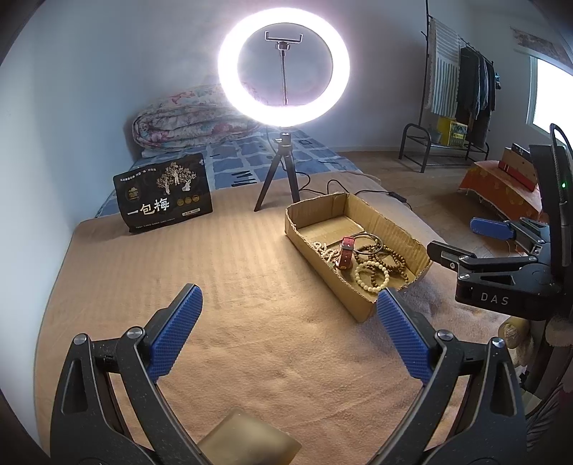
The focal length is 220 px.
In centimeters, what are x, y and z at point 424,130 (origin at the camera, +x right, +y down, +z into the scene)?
(115.5, -80.6, 147.3)

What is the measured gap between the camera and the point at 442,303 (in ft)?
1.015

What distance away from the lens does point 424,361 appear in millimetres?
57

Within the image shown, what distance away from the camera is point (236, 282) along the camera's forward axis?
367 mm

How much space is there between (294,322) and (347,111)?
188.4 centimetres

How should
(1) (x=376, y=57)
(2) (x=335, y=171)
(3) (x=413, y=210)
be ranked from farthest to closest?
1. (1) (x=376, y=57)
2. (3) (x=413, y=210)
3. (2) (x=335, y=171)

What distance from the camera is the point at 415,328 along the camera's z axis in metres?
0.070

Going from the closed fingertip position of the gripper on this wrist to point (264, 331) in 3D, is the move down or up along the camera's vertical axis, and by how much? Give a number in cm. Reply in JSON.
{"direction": "down", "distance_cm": 11.9}

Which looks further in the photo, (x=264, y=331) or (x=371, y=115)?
(x=371, y=115)

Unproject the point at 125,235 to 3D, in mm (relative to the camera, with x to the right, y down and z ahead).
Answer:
(-418, 24, 455)

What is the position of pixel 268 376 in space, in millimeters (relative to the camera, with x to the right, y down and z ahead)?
(-25, 196, 238)

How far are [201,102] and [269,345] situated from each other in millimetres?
1101

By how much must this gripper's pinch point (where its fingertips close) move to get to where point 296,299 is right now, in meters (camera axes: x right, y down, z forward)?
(0.014, 0.084, 0.208)

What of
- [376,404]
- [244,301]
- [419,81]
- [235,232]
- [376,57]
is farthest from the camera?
[419,81]

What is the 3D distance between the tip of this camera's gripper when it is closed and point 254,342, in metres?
0.203

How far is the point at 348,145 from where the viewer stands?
6.278ft

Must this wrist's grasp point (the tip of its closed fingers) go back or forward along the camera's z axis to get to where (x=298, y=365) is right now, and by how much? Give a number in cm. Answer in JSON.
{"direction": "forward", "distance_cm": 12.1}

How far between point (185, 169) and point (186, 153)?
2.037ft

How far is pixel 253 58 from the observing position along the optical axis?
3.903ft

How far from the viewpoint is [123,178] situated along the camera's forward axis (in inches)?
15.76

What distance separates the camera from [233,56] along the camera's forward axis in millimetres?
313

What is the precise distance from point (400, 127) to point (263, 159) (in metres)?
1.795

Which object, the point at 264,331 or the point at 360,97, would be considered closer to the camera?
the point at 264,331

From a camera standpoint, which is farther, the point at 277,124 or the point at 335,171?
the point at 335,171

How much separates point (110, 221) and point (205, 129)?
743mm

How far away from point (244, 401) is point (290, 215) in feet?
1.150

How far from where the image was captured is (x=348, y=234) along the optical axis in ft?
1.498
